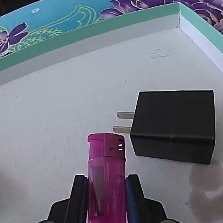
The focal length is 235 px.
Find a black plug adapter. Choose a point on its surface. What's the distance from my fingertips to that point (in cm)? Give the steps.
Where the fingertips would meet: at (105, 186), depth ~ 12.9 cm
Black plug adapter: at (175, 126), depth ~ 13.3 cm
Ahead = object depth - fingertip depth = 13.3 - 12.9 = 0.4 cm
Right of the fingertips ~ 4.1 cm
Down from the fingertips ~ -3.4 cm
Distance = sqrt(ahead**2 + right**2 + down**2) = sqrt(0.4**2 + 4.1**2 + (-3.4)**2) = 5.3 cm
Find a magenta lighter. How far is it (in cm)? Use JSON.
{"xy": [107, 202], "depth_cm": 11.1}
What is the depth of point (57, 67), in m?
0.235
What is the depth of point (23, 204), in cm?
15.2
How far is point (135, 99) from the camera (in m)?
0.188
